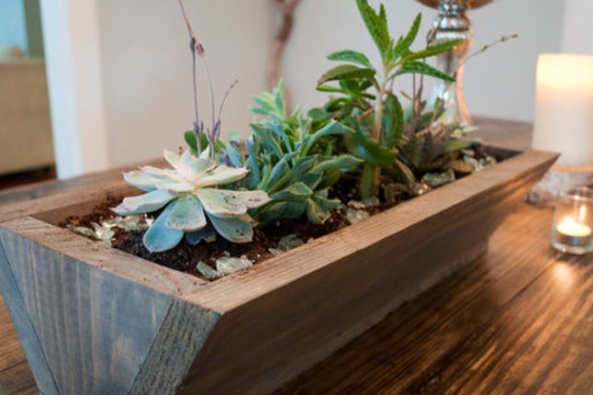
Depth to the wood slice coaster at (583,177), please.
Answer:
Close to 122.9 cm.
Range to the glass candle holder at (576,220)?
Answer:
109.7 cm or so.
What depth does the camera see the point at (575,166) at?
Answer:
It's roughly 125.0 cm from the lens.
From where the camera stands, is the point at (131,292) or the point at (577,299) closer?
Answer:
The point at (131,292) is closer to the camera.
